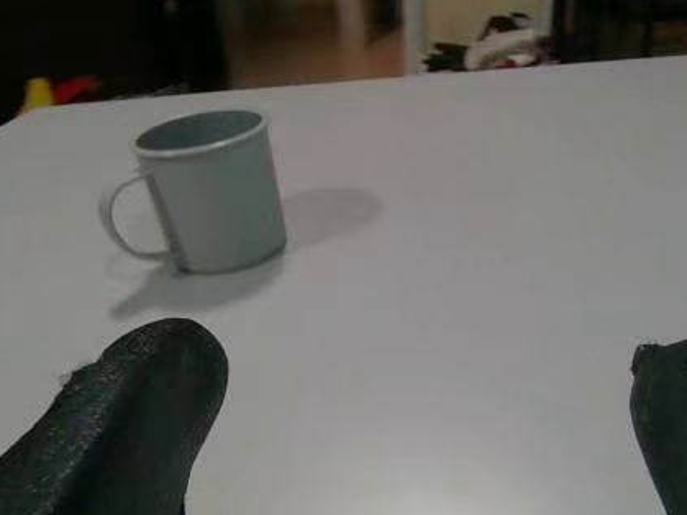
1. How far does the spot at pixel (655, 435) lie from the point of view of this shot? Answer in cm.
9.1
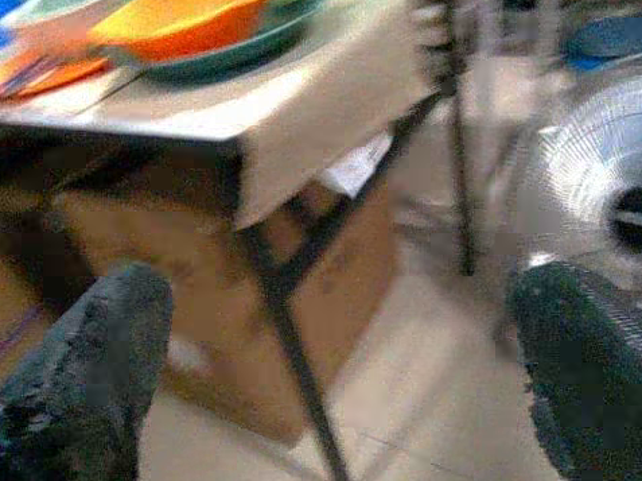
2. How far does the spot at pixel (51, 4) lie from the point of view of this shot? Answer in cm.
56.4
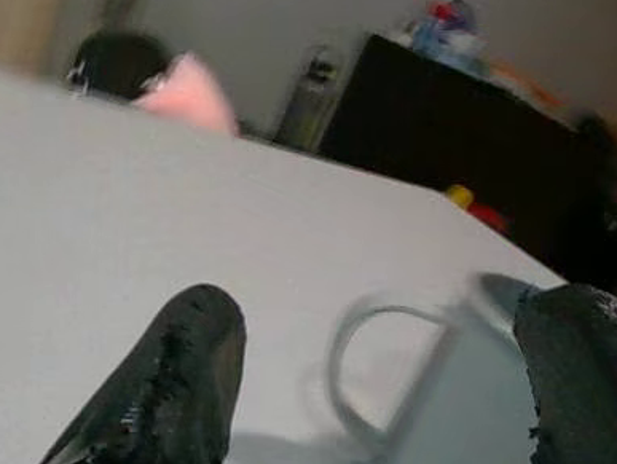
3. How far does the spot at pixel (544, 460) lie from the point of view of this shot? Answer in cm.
8.5
